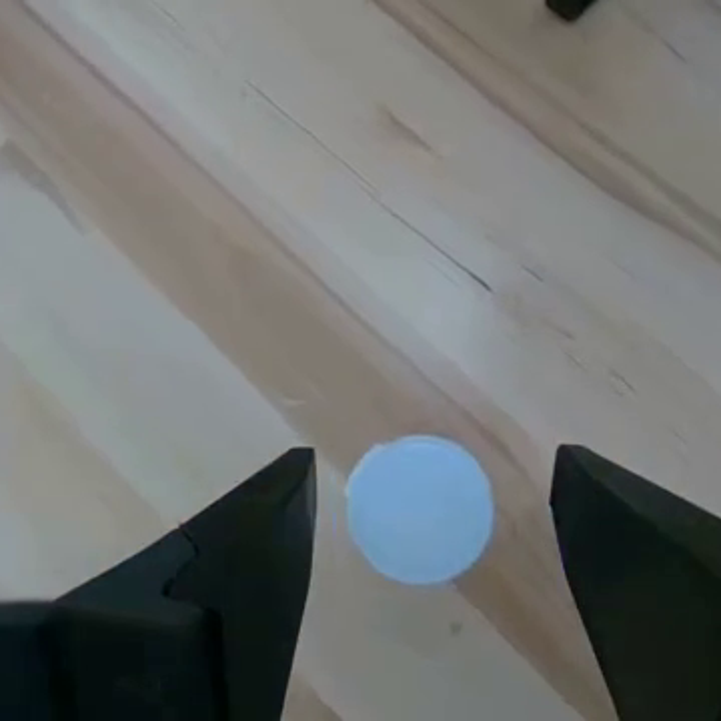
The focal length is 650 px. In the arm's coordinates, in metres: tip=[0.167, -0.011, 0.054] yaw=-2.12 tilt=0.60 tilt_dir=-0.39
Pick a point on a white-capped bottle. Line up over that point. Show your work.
White-capped bottle: pixel (417, 509)
Spot straight below the gripper: (442, 476)
Gap right in the picture ≈ -0.004 m
Gap up in the picture ≈ -0.006 m
Picture right, in the arm's axes = (cos(yaw), sin(yaw)) = (cos(-2.12), sin(-2.12)) = (-0.522, -0.853)
Picture up, in the arm's axes = (-sin(yaw), cos(yaw)) = (0.853, -0.522)
Move = gap right × picture right + gap up × picture up = -0.004 × (-0.522, -0.853) + (-0.006) × (0.853, -0.522) = (-0.003, 0.007) m
New position = tip + move = (0.167, -0.011) + (-0.003, 0.007) = (0.164, -0.004) m
Length of the move = √((-0.003)² + 0.007²) = 0.008 m
Lined up before the move (within 0.02 m)? 0.008 < 0.02, so yes
